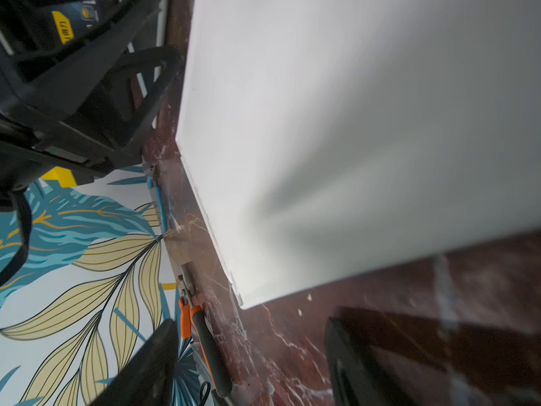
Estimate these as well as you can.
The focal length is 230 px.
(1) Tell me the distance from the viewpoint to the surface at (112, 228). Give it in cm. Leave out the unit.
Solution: 53.8
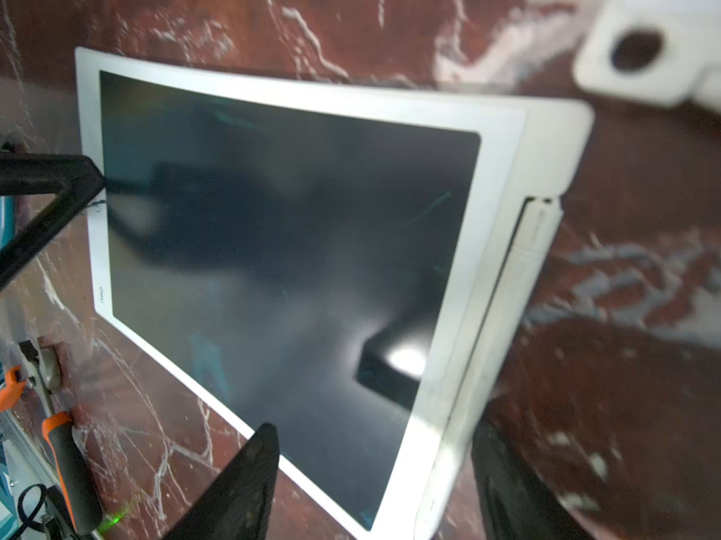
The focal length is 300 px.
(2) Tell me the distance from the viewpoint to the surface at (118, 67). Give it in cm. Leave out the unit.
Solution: 16.0
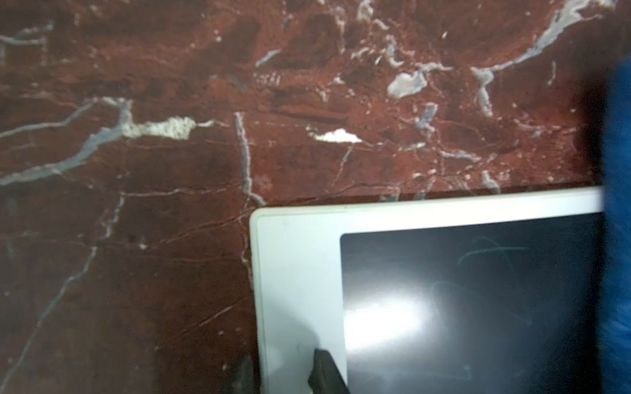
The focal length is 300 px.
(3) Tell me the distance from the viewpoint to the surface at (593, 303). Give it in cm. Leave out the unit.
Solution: 12.2
